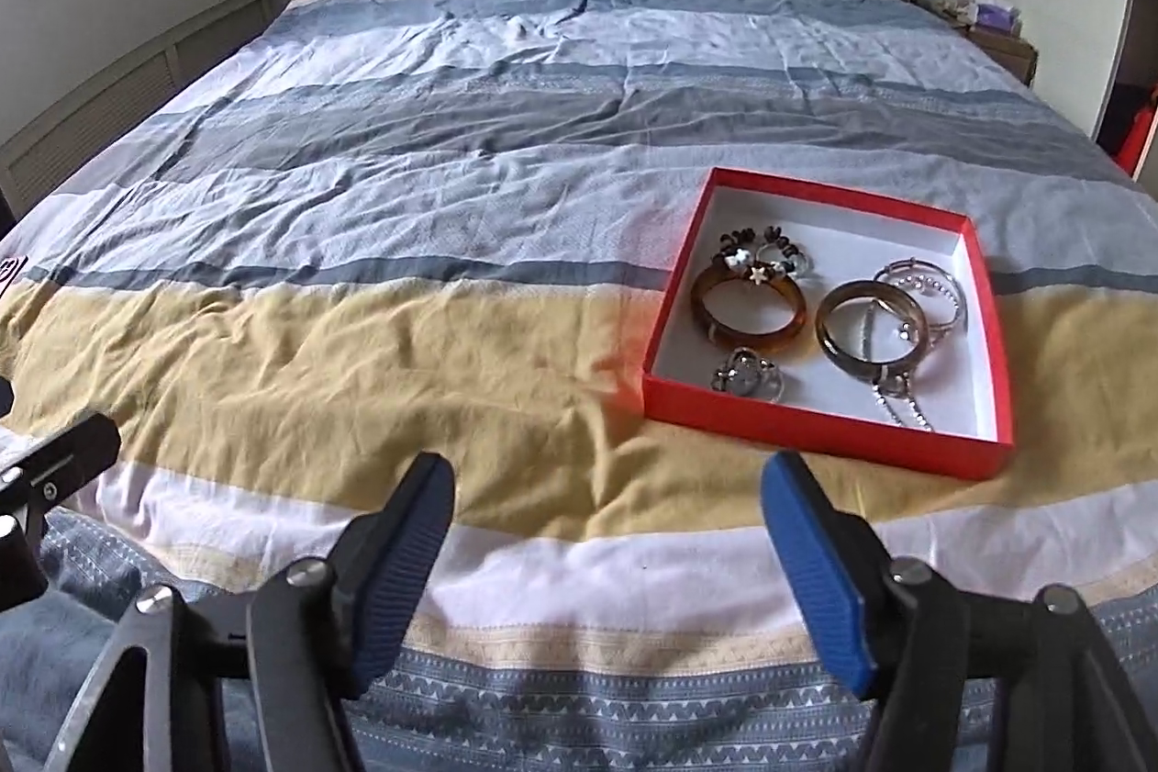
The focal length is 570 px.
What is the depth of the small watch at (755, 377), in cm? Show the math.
True size ≈ 3.8 cm
Endpoints: (721, 366), (783, 386)
Apparent size = sqrt((783 - 721)^2 + (386 - 366)^2) = 65 px
Depth = focal length * true size / apparent size = 570 * 3.8 / 65 = 33.3 cm
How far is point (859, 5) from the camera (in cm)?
104.2
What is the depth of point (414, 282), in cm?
37.9
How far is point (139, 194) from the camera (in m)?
0.526
